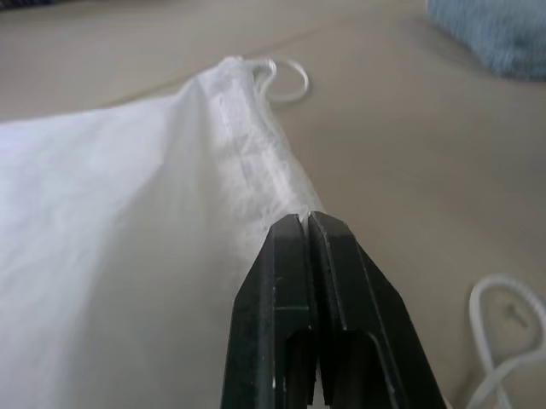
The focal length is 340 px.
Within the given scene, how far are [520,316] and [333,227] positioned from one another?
84 mm

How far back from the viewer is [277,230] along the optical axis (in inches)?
3.18

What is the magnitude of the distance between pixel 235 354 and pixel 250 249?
4.8cm

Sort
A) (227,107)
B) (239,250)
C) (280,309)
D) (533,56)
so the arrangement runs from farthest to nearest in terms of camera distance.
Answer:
(533,56)
(227,107)
(239,250)
(280,309)

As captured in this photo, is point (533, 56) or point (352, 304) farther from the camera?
point (533, 56)

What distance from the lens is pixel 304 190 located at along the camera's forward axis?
0.110 metres

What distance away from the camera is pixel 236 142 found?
131 mm

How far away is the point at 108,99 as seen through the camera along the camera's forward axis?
0.176 m

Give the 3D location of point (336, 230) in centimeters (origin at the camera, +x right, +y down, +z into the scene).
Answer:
(1.4, 0.6, 7.8)

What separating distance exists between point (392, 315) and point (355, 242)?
0.060ft

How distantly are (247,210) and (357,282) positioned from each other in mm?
55

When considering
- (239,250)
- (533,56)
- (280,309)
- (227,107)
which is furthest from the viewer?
(533,56)

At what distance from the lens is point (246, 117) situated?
0.141 metres

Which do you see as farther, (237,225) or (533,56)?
(533,56)

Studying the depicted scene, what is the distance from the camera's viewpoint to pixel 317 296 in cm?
6.7

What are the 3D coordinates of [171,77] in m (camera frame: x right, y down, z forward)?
(-0.061, -0.075, 0.202)

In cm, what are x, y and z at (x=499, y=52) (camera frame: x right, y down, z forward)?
(16.7, -11.3, 25.1)

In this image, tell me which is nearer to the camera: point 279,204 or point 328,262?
point 328,262

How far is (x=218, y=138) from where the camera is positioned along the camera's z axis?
13.4 cm

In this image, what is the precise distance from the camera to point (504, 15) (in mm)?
266

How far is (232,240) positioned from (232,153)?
0.124 ft

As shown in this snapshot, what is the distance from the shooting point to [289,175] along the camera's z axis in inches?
4.53
